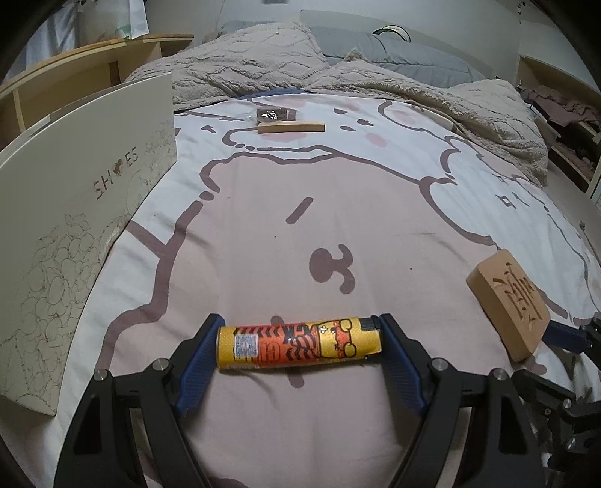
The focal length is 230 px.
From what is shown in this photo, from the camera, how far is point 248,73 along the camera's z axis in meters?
0.44

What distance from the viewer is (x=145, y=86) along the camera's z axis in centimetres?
13.0

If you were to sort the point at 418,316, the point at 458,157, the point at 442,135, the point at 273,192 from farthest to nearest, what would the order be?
1. the point at 442,135
2. the point at 458,157
3. the point at 273,192
4. the point at 418,316

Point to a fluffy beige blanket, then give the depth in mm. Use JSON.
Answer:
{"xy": [413, 86], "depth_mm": 365}

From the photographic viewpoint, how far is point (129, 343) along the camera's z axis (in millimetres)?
93

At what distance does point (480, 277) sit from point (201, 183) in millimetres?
243

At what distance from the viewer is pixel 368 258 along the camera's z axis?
14.2 cm

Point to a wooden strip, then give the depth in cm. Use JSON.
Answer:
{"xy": [291, 127], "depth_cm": 29.1}

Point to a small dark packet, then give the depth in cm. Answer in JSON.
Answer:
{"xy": [272, 112], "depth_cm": 30.0}

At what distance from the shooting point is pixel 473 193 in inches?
8.13

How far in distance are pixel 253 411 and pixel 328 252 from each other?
10.1 cm

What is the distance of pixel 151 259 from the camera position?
0.444ft

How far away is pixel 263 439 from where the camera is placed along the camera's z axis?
0.243 feet

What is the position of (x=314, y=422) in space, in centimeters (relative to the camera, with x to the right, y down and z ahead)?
(0.7, 7.0, 8.0)

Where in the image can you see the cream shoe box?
[75, 225]

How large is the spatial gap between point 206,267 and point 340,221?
98 mm

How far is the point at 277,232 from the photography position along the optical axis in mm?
157

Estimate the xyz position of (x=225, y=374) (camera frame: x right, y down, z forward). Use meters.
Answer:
(-0.033, 0.053, 0.093)

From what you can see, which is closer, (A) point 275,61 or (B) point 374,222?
(B) point 374,222

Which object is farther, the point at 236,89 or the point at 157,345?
the point at 236,89

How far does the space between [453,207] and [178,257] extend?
0.24m
